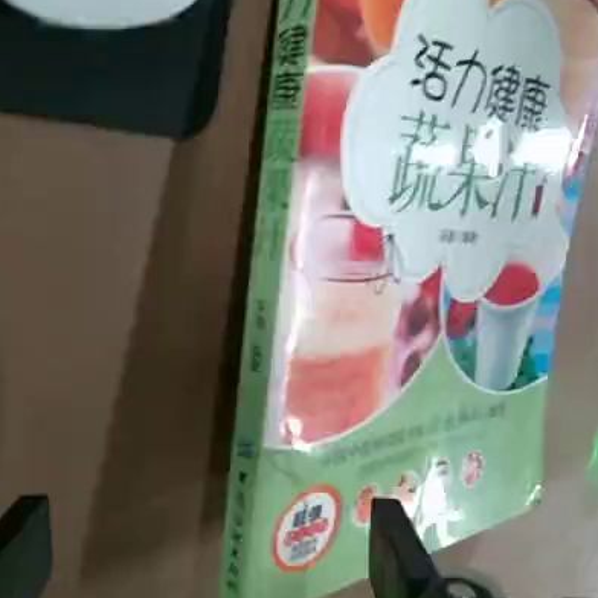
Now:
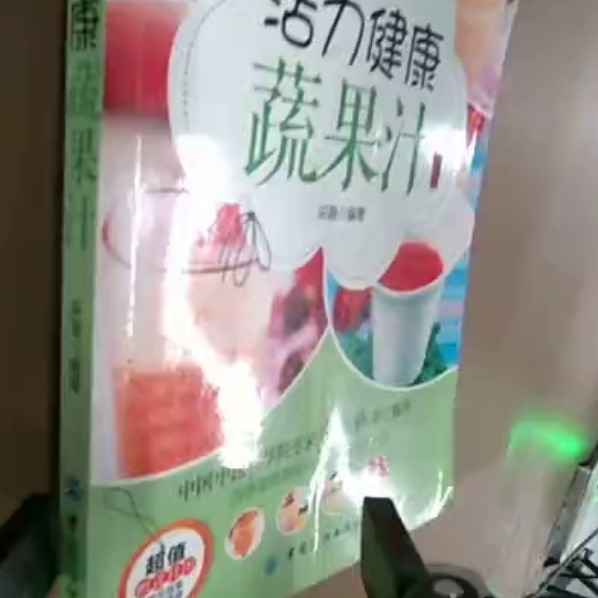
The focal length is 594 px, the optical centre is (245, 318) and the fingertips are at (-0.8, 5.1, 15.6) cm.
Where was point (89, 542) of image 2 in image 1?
[256, 493]
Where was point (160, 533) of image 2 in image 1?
[305, 494]
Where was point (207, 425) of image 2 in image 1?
[345, 407]
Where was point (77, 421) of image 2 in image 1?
[254, 395]
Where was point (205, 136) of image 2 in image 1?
[362, 174]
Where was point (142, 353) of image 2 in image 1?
[305, 343]
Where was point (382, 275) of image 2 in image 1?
[487, 290]
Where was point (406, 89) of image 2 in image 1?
[516, 130]
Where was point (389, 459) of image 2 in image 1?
[485, 455]
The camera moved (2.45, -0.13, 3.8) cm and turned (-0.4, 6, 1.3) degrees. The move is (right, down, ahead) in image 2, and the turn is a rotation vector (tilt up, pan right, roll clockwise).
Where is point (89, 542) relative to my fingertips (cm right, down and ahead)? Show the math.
In image 1: (256, 493)
Lens distortion: small
With the camera's turn undone = (256, 493) rotated by (0.4, -6, -1.3) degrees = (198, 489)
Disparity in x = 198 - 89 = 109 px
Pixels from centre = 198 - 245 = -47 px
Depth = (focal length × move right - pixels from centre × move ahead) / disparity = (594 × 2.45 - (-47) × 3.8) / 109 = (1455.3 - (-178.6)) / 109 = 1633.9 / 109 = 15.0 cm
Right of the camera = (x - centre x) × depth / focal length = (89 - 245) × 15.0 / 594 = -3.9 cm
Down from the camera = (y - centre y) × depth / focal length = (542 - 318) × 15.0 / 594 = 5.7 cm
From the fingertips = (right, down, depth) - fingertips = (-3.9, 5.7, 15.0) - (-0.8, 5.1, 15.6) = (-3.1, 0.6, -0.6) cm
Between the fingers? maybe
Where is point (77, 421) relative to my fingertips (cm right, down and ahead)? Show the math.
In image 1: (254, 395)
Lens distortion: small
With the camera's turn undone = (254, 395) rotated by (0.4, -6, -1.3) degrees = (193, 392)
Disparity in x = 193 - 77 = 116 px
Pixels from centre = 193 - 245 = -52 px
Depth = (focal length × move right - pixels from centre × move ahead) / disparity = (594 × 2.45 - (-52) × 3.8) / 116 = (1455.3 - (-197.6)) / 116 = 1652.9 / 116 = 14.2 cm
Right of the camera = (x - centre x) × depth / focal length = (77 - 245) × 14.2 / 594 = -4.0 cm
Down from the camera = (y - centre y) × depth / focal length = (421 - 318) × 14.2 / 594 = 2.5 cm
From the fingertips = (right, down, depth) - fingertips = (-4.0, 2.5, 14.2) - (-0.8, 5.1, 15.6) = (-3.2, -2.6, -1.4) cm
Between the fingers? no
